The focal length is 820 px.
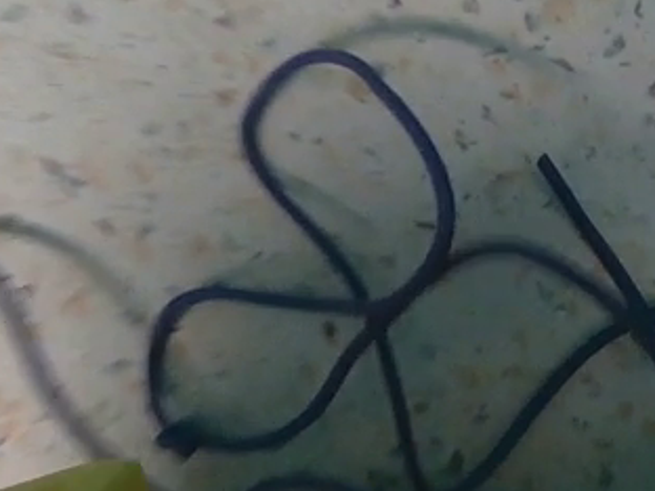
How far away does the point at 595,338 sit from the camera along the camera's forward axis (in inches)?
4.16

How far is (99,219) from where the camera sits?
0.116 meters

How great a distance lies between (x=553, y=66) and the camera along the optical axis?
106mm

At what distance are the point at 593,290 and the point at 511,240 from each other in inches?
0.50

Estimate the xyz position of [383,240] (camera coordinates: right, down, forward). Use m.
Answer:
(0.008, -0.001, 0.110)

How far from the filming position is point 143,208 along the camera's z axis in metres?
0.115

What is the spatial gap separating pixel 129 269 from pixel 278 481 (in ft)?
0.114

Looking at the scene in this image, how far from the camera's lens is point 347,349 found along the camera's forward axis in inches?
4.37

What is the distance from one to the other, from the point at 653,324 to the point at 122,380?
7.1 cm

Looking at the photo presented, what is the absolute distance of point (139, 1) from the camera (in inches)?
4.53

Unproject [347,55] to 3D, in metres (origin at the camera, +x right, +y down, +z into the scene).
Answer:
(0.003, -0.026, 0.110)

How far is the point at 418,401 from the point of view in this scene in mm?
110

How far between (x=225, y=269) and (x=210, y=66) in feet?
0.091

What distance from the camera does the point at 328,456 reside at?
0.366ft

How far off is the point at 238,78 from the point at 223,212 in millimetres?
18

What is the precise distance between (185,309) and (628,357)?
0.195 ft

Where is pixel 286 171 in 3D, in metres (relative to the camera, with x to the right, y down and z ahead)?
(-0.005, -0.010, 0.112)

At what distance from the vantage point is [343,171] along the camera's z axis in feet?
0.363
